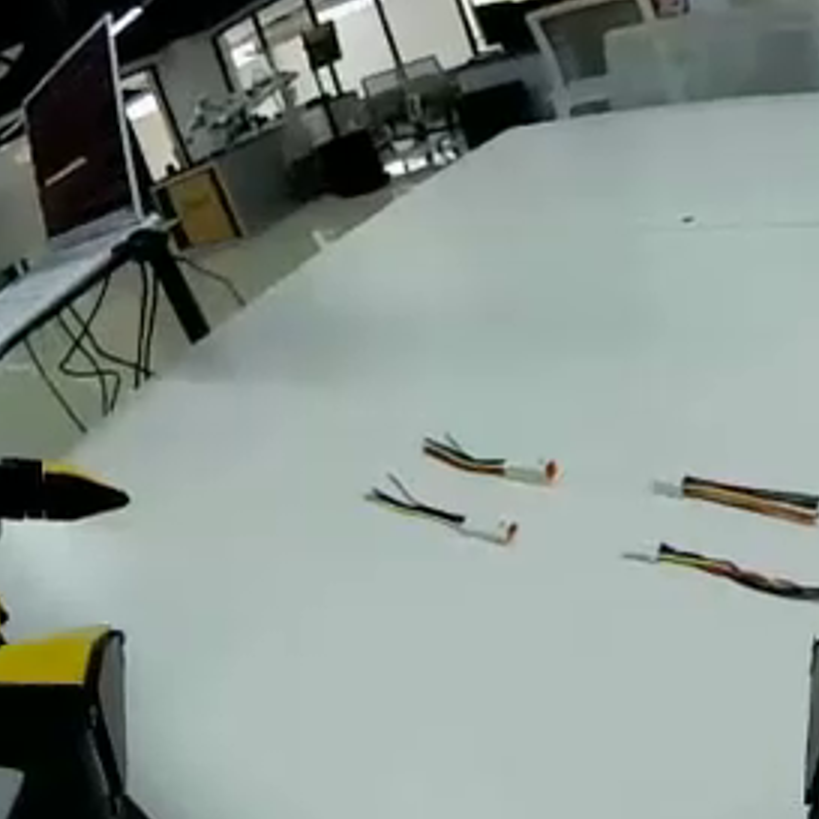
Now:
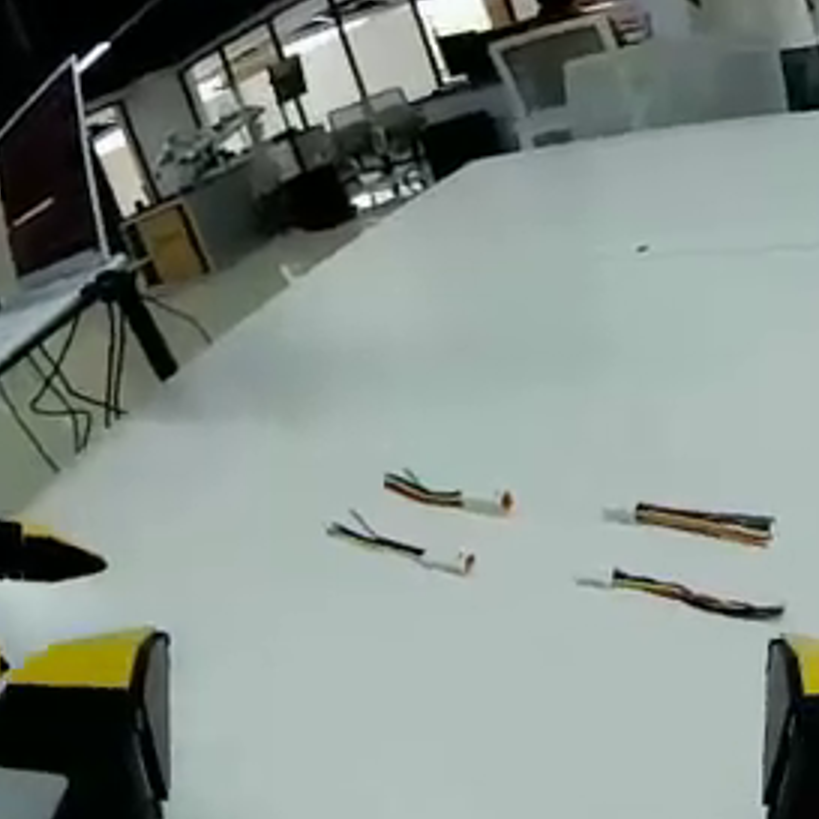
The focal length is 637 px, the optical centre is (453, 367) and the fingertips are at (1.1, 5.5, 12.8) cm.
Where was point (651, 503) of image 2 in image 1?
[698, 476]
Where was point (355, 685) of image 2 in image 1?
[389, 656]
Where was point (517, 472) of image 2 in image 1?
[559, 442]
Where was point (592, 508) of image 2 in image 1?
[639, 479]
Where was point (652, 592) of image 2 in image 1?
[698, 568]
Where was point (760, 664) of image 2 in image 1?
[804, 664]
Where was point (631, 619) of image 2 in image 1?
[676, 596]
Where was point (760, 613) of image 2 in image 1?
[808, 593]
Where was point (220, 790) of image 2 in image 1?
[238, 767]
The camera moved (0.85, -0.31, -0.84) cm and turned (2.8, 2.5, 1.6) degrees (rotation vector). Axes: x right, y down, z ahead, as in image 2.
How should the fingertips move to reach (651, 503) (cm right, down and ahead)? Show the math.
Match in image 1: (698, 476)
Lens distortion: too large to triangulate
Estimated depth ≈ 30.3 cm
Right of the camera ≈ 9.9 cm
Down from the camera ≈ 6.8 cm
Offset = (right, down, depth) − fingertips = (9.9, 6.8, 30.3) − (1.1, 5.5, 12.8) = (8.8, 1.3, 17.5) cm
Is that point where the fingertips would close? no
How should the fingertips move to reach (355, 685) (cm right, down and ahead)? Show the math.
Match in image 1: (389, 656)
Lens distortion: too large to triangulate
Estimated depth ≈ 25.8 cm
Right of the camera ≈ -4.4 cm
Down from the camera ≈ 14.3 cm
Offset = (right, down, depth) − fingertips = (-4.4, 14.3, 25.8) − (1.1, 5.5, 12.8) = (-5.5, 8.8, 13.0) cm
Is that point where the fingertips would close? no
